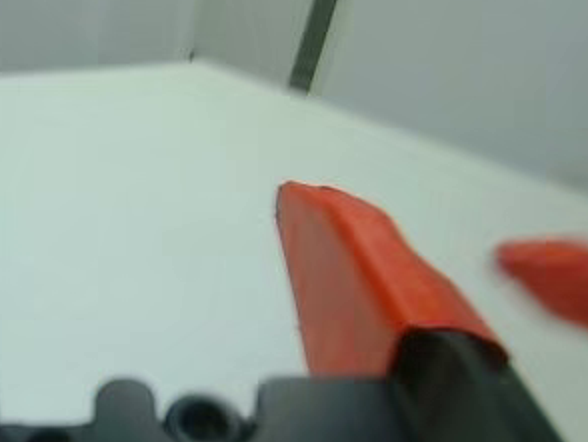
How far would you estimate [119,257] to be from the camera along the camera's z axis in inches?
15.02

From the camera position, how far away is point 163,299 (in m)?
0.355

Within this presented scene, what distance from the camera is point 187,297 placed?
0.364m

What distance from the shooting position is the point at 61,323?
0.303 m

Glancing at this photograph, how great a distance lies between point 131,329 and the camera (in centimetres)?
31.8

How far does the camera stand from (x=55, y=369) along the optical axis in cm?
27.0

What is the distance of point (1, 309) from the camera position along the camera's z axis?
0.298 metres
